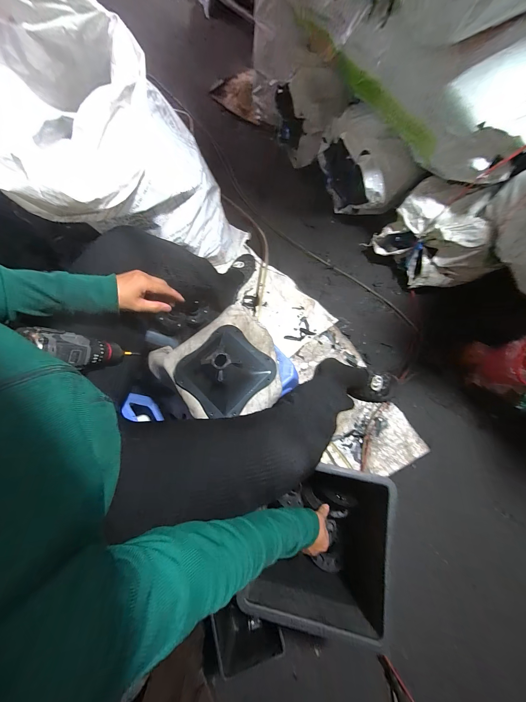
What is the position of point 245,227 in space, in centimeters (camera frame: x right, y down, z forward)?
(-7.4, -52.9, 108.2)

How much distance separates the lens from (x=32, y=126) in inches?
23.53

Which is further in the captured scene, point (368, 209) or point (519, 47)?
point (368, 209)

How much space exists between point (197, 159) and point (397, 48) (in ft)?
1.97

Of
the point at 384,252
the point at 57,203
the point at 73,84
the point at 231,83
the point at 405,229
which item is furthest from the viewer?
the point at 231,83

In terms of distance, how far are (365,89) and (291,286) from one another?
68.4 cm

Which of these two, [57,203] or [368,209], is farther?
[368,209]

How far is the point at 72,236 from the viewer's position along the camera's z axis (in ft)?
4.09

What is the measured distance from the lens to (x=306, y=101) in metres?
1.07

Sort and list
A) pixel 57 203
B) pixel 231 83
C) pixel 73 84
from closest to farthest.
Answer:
1. pixel 57 203
2. pixel 73 84
3. pixel 231 83

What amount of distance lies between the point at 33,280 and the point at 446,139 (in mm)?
974

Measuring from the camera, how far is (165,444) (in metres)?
0.42

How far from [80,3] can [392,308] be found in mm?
1059

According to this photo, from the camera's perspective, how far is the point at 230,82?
1602 millimetres

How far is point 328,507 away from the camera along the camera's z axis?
1.920 ft

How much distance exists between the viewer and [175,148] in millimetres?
743

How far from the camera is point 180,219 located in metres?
0.76

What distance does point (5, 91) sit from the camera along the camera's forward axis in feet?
1.84

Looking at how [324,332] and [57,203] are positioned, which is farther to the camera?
[324,332]

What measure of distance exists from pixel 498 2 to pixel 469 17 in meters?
0.04

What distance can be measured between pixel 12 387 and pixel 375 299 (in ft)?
3.27

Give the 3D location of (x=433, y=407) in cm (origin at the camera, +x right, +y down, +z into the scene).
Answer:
(56.1, 18.7, 83.2)

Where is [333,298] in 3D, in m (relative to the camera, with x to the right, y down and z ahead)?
(0.267, -0.200, 0.955)
